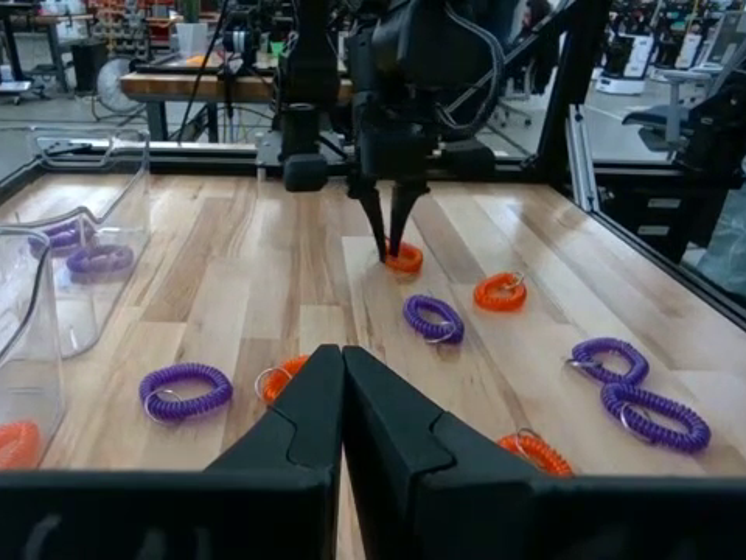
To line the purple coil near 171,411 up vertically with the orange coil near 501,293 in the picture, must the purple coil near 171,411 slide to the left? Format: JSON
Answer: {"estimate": "no"}
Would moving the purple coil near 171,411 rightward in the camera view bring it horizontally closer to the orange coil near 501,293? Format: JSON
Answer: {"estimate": "yes"}
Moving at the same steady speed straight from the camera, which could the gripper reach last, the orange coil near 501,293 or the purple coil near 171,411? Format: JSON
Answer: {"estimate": "the orange coil"}
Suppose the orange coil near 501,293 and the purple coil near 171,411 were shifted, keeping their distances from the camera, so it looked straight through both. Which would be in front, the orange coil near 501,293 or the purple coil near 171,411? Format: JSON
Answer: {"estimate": "the purple coil"}
